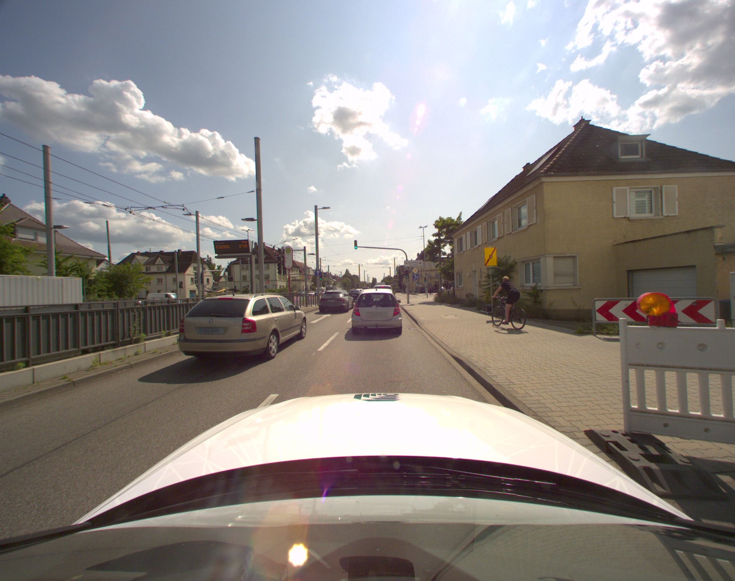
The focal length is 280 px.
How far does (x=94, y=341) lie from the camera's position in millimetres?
5362

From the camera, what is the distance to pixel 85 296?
525 centimetres

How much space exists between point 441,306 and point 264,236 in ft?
40.8

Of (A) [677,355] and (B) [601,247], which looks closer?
(A) [677,355]

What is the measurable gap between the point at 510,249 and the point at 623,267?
15.6ft

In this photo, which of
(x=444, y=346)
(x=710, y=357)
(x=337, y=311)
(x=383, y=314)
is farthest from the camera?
(x=337, y=311)

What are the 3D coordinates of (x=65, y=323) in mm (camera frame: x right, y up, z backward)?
(-5424, -604, -4848)

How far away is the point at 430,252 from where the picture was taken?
95.4ft

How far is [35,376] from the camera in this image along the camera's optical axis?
4315 mm

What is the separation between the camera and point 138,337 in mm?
6292

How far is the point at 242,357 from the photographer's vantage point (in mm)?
5197

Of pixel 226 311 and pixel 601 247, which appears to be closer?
pixel 226 311

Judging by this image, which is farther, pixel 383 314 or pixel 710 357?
pixel 383 314

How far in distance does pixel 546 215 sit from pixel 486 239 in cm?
593

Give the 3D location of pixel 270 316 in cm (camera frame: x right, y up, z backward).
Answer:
(-230, -62, -621)

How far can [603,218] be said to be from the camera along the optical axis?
1207 centimetres

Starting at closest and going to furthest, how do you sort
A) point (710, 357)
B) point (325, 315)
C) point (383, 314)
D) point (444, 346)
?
1. point (710, 357)
2. point (444, 346)
3. point (383, 314)
4. point (325, 315)

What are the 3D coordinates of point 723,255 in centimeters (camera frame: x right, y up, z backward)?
(1104, 104, -864)

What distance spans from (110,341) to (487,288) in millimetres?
15226

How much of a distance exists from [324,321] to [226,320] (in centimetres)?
866

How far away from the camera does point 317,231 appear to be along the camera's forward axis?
24.4 m

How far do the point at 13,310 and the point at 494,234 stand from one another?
19.3 meters

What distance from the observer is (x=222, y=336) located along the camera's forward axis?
5.04 m
